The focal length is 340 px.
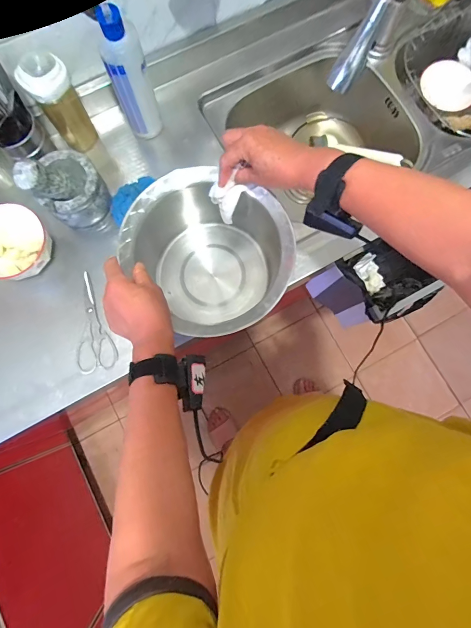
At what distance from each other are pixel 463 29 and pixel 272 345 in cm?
100.1

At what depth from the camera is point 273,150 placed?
41.0cm

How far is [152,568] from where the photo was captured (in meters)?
0.263

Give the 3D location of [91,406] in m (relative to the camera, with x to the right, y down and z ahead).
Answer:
(-0.550, 0.354, 1.280)

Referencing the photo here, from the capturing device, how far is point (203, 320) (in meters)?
0.592

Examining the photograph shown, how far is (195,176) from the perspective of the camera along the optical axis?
19.29 inches

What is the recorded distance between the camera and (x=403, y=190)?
31.3 centimetres

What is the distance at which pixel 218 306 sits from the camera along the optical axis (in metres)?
0.590

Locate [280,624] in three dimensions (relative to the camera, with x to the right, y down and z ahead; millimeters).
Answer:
(24, 168, 181)

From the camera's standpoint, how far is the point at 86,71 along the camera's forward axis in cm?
58.7

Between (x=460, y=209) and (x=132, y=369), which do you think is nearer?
(x=460, y=209)

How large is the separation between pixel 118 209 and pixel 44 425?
757 mm

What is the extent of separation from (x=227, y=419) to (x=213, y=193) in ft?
3.089

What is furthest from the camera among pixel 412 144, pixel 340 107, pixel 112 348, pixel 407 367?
pixel 407 367

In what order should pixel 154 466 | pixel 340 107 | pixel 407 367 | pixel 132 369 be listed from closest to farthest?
pixel 154 466, pixel 132 369, pixel 340 107, pixel 407 367

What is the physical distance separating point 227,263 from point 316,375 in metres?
0.841

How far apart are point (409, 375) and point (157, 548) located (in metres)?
1.224

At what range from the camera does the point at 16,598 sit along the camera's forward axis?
68.9 cm

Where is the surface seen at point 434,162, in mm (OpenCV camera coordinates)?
(390, -298, 658)

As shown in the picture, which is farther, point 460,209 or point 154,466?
point 154,466

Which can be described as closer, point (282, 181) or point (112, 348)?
point (282, 181)

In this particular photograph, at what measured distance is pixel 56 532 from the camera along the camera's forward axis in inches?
35.21

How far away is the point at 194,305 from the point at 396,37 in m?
0.682
